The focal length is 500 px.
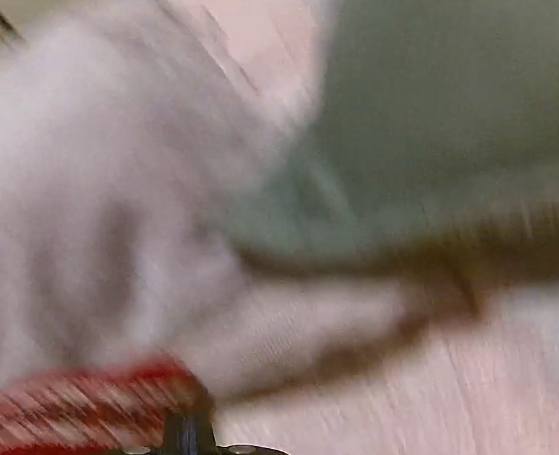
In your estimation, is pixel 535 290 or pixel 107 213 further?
pixel 107 213

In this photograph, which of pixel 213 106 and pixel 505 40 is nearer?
pixel 505 40

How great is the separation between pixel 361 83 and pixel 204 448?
5.06 inches

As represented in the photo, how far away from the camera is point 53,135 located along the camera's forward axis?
22.8 cm

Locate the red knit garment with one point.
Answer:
[8,415]

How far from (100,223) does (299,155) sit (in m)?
0.090

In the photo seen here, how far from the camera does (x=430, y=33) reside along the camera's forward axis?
0.515 feet

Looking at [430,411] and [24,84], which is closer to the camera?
[430,411]

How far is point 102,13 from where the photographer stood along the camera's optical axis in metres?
0.321

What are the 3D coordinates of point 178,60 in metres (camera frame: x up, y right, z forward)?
(0.096, -0.054, 0.278)

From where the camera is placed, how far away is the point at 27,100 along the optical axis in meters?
0.253

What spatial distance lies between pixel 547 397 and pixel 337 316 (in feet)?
0.254

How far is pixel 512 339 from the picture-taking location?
156mm

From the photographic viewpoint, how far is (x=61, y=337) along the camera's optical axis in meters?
0.212

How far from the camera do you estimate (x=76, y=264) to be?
0.688ft

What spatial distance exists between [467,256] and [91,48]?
23.4 centimetres

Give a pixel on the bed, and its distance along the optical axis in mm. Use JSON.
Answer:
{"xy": [529, 412], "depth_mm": 138}

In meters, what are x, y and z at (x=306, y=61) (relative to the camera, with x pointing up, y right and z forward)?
(0.107, 0.020, 0.319)

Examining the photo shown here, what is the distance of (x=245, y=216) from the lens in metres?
0.199
